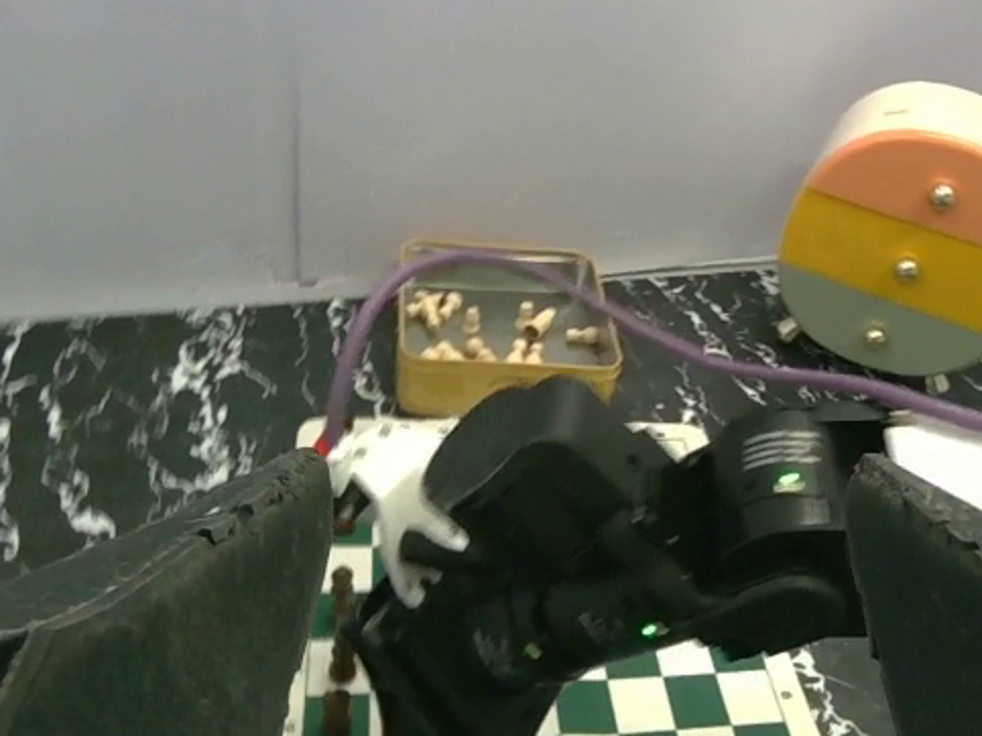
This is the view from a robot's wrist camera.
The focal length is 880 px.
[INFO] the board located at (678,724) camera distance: 54.6 centimeters
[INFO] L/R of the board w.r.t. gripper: right
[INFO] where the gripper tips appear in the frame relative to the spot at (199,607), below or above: above
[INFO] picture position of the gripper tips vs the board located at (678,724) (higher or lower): higher
